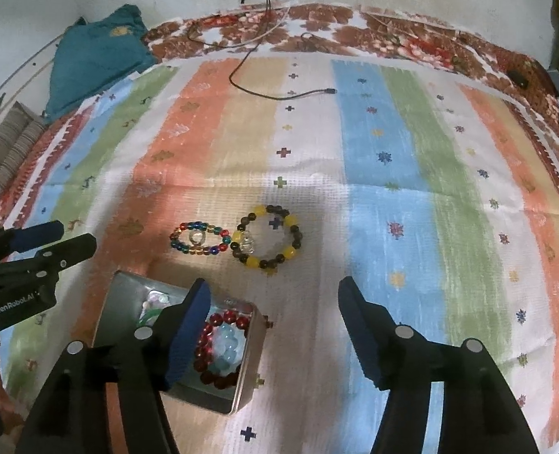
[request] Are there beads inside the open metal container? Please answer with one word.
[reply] Yes
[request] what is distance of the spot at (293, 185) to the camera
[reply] 12.1 inches
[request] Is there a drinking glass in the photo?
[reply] No, there is no drinking glass in the photo.
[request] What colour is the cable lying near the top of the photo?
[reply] The cable is black.
